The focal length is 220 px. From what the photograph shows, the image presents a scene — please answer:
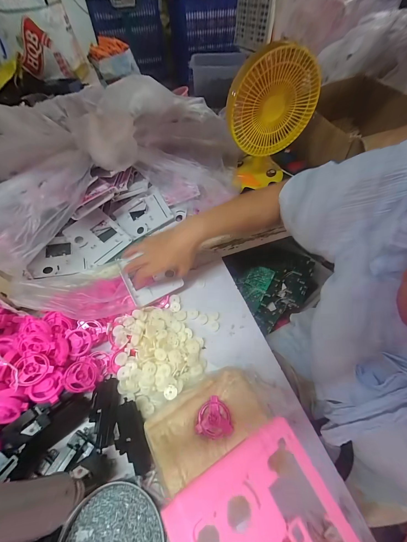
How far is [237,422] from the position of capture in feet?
1.135

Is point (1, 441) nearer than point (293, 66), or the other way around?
point (1, 441)

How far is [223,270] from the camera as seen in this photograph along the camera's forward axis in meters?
0.544

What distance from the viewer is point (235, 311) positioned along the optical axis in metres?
0.477

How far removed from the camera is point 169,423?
0.347 metres

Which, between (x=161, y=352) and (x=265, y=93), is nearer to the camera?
(x=161, y=352)

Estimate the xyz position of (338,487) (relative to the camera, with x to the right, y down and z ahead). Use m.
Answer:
(0.197, 0.315, 0.321)

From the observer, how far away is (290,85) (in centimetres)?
49.5

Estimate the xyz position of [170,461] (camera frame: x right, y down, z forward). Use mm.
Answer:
(-48, 279, 323)

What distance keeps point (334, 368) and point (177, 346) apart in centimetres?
26.8

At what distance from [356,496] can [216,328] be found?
1.180 feet

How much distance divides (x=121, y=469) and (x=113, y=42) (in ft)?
7.024

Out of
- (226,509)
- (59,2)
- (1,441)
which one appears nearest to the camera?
(226,509)

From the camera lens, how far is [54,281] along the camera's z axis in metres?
0.452

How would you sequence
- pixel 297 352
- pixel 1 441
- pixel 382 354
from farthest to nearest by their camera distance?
pixel 297 352, pixel 1 441, pixel 382 354

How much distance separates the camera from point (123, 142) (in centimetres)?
54.2

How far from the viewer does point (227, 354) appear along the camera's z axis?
1.418 ft

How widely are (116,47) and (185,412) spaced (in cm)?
207.8

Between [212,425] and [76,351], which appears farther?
[76,351]

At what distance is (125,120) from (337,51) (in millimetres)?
974

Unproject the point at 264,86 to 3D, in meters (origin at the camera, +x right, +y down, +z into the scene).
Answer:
(0.135, -0.407, 0.487)

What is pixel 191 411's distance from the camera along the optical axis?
0.358 meters

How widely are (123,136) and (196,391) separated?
581 mm
